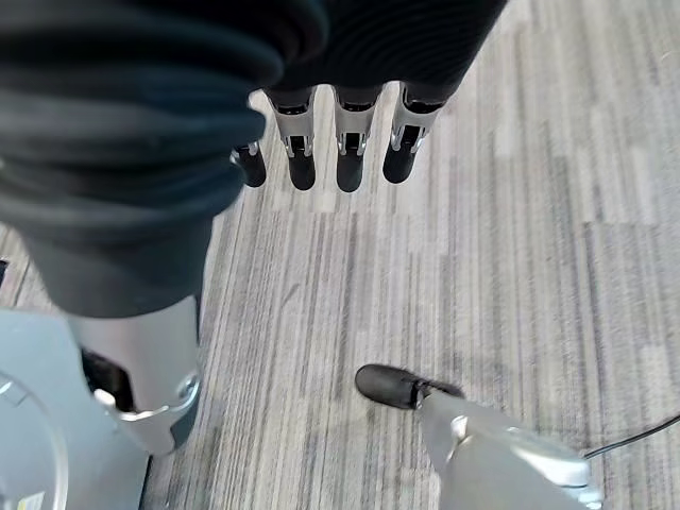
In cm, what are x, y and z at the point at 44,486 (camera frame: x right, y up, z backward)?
(-30.7, -23.7, -36.1)

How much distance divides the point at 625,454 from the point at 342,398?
17.42 inches

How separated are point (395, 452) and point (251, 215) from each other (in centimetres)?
52.2

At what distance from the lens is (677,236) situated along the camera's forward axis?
57.8 centimetres

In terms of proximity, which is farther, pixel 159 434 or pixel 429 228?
pixel 429 228

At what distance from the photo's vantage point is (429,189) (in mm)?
677

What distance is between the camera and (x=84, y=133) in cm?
3.8

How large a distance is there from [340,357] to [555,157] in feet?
1.872

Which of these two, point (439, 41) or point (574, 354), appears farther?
point (574, 354)

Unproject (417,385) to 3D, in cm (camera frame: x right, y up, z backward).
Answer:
(15.2, -18.8, -54.8)

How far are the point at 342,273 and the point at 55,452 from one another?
1.564ft

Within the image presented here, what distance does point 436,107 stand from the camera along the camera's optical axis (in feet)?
0.363

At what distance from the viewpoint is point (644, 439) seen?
1.674 feet

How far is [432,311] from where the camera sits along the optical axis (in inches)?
24.06

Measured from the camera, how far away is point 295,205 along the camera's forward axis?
27.51 inches

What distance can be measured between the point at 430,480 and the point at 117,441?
46.9cm

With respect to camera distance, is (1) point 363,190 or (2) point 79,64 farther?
(1) point 363,190

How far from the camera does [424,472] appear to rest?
539 mm

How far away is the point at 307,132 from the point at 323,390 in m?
0.528

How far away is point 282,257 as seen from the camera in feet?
2.200

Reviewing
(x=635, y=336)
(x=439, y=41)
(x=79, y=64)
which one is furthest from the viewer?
(x=635, y=336)

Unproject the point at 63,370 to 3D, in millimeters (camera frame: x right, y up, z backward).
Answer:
(-297, -114, -381)

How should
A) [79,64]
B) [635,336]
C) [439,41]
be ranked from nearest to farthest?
[79,64] < [439,41] < [635,336]
